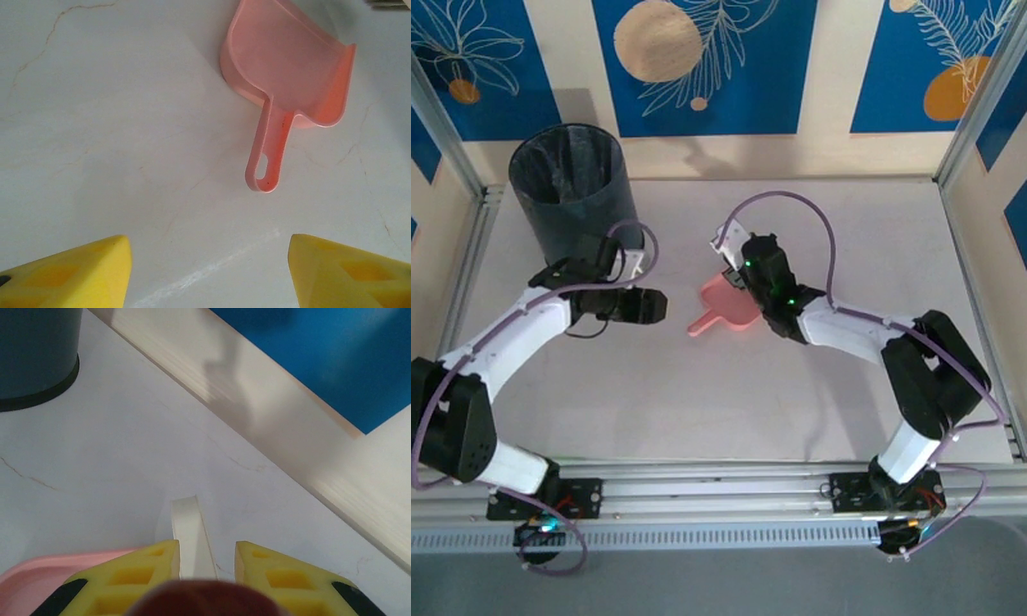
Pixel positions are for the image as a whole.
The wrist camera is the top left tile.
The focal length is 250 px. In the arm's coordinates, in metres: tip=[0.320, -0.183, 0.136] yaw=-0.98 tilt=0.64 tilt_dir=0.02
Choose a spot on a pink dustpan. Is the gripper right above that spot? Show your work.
Pink dustpan: pixel (283, 71)
Spot straight below the gripper: (155, 209)
Offset right in the image ≈ 0.127 m
Offset up in the image ≈ 0.129 m
Image right, in the arm's axes = (cos(yaw), sin(yaw)) = (cos(-0.98), sin(-0.98)) = (0.557, -0.830)
Image up, in the arm's axes = (-sin(yaw), cos(yaw)) = (0.830, 0.557)
Move = offset right × image right + offset up × image up = 0.127 × (0.557, -0.830) + 0.129 × (0.830, 0.557) = (0.178, -0.034) m
Target = tip + move = (0.320, -0.183) + (0.178, -0.034) = (0.498, -0.217) m
Length of the move = √(0.178² + (-0.034)²) = 0.181 m
Lined up (within 0.02 m)? 0.181 ≥ 0.02, so no
